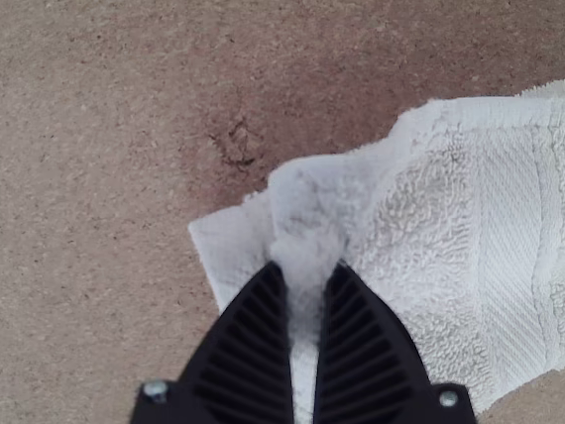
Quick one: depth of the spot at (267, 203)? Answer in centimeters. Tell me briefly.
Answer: Estimated at 15.1cm.
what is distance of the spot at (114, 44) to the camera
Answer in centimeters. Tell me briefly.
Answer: 15.3cm or so.
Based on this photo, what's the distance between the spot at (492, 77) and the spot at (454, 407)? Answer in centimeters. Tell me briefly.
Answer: Estimated: 11.3cm.
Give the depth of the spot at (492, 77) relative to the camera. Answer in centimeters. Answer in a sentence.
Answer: That's 15.7cm.
